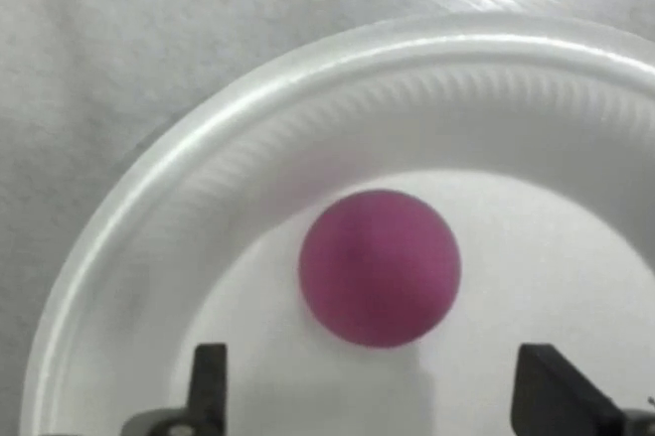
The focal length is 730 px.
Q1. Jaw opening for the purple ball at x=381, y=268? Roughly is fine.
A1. 44 mm

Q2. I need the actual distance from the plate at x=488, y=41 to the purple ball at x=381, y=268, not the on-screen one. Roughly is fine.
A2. 60 mm

